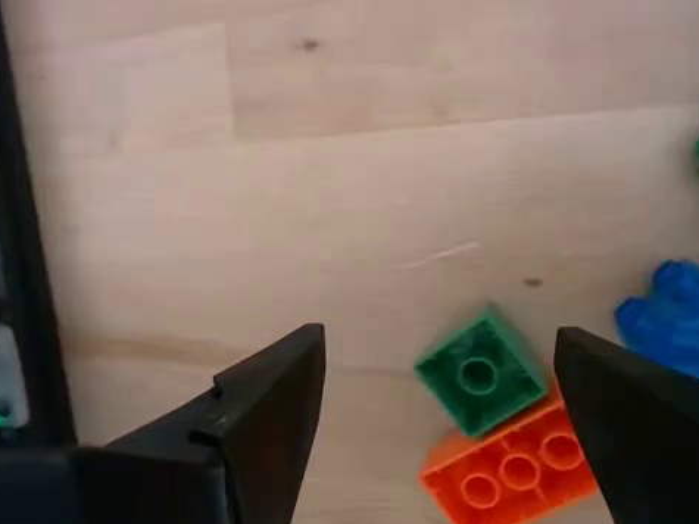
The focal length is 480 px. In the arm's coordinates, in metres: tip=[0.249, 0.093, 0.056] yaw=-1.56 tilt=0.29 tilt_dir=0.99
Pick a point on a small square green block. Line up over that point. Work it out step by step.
Small square green block: at (477, 374)
Spot straight below the gripper: (468, 286)
Error right in the image ~ 0.006 m
Error up in the image ~ -0.026 m
Image right, in the arm's axes = (cos(yaw), sin(yaw)) = (cos(-1.56), sin(-1.56)) = (0.011, -1.000)
Image up, in the arm's axes = (-sin(yaw), cos(yaw)) = (1.000, 0.011)
Move = error right * image right + error up * image up = 0.006 * (0.011, -1.000) + (-0.026) * (1.000, 0.011) = (-0.026, -0.006) m
New position = tip + move = (0.249, 0.093) + (-0.026, -0.006) = (0.223, 0.087) m
Distance to move = sqrt((-0.026)**2 + (-0.006)**2) = 0.027 m
Already lined up (within 0.02 m)? 0.027 >= 0.02, so no
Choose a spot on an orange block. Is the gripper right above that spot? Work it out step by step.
Orange block: at (508, 464)
Spot straight below the gripper: (468, 286)
Error right in the image ~ 0.017 m
Error up in the image ~ -0.055 m
Image right, in the arm's axes = (cos(yaw), sin(yaw)) = (cos(-1.56), sin(-1.56)) = (0.011, -1.000)
Image up, in the arm's axes = (-sin(yaw), cos(yaw)) = (1.000, 0.011)
Move = error right * image right + error up * image up = 0.017 * (0.011, -1.000) + (-0.055) * (1.000, 0.011) = (-0.055, -0.018) m
New position = tip + move = (0.249, 0.093) + (-0.055, -0.018) = (0.194, 0.075) m
Distance to move = sqrt((-0.055)**2 + (-0.018)**2) = 0.058 m
Lined up (within 0.02 m)? 0.058 >= 0.02, so no
